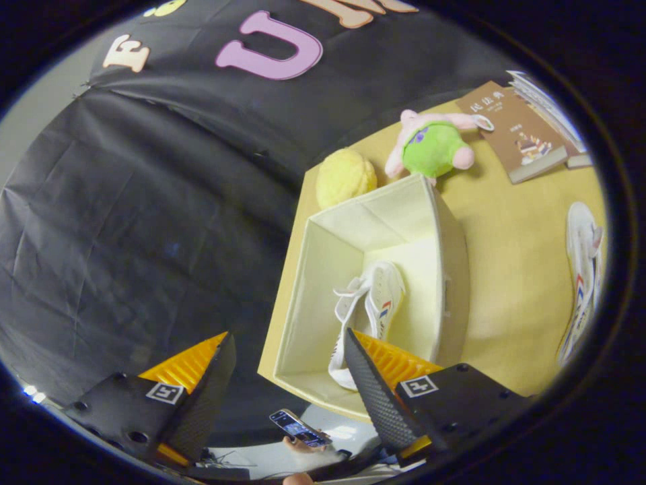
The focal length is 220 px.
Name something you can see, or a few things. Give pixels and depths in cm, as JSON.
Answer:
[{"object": "open storage box", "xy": [450, 270], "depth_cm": 18.1}]

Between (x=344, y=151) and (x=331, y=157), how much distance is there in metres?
0.041

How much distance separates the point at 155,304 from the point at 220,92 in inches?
39.43

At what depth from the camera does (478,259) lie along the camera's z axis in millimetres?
281

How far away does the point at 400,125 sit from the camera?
0.540 metres

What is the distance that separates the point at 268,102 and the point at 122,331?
3.819 ft

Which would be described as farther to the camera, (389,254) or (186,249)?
(186,249)

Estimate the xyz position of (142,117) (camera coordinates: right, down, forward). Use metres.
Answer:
(-0.813, -0.715, 0.611)

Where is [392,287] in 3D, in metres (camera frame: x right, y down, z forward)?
(0.102, 0.073, 0.301)

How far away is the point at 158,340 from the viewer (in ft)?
1.911

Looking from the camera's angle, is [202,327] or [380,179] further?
[202,327]

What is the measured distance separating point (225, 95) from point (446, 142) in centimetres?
84.5

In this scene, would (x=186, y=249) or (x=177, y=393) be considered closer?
(x=177, y=393)

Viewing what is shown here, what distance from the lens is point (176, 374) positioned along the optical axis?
6.8cm

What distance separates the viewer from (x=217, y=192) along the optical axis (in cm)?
83.6

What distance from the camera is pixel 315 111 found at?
0.707 m

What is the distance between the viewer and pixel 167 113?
0.672 m

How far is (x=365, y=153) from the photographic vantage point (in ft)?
1.948
